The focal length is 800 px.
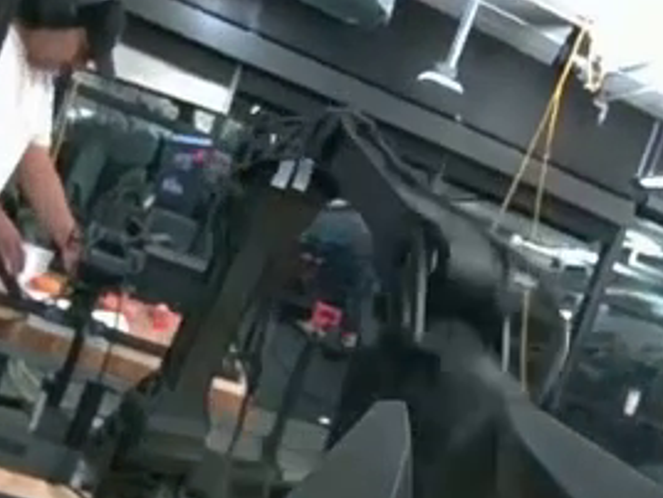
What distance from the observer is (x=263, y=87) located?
475.8cm

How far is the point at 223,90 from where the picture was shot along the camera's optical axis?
15.561 ft

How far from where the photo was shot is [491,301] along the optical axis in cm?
46.6

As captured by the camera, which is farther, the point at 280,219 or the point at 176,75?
the point at 176,75

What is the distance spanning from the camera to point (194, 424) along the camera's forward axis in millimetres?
711

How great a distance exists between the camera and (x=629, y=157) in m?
4.872

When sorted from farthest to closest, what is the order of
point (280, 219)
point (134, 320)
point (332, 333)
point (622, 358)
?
point (622, 358)
point (332, 333)
point (134, 320)
point (280, 219)

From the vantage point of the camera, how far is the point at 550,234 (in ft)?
15.876

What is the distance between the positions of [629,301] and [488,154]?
1.259 metres

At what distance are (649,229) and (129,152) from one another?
3.076 meters

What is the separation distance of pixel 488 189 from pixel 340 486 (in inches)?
191.18

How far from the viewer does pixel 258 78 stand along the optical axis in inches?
187.48

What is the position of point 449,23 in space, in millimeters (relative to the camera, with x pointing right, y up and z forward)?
(705, 1329, 4825)

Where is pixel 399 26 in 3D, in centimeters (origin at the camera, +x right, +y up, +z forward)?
(41.0, 130.2, 480.7)

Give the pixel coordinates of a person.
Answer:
(16,92)

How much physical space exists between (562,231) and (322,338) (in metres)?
1.614

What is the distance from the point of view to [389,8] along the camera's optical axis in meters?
4.570

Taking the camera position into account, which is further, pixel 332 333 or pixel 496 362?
pixel 332 333
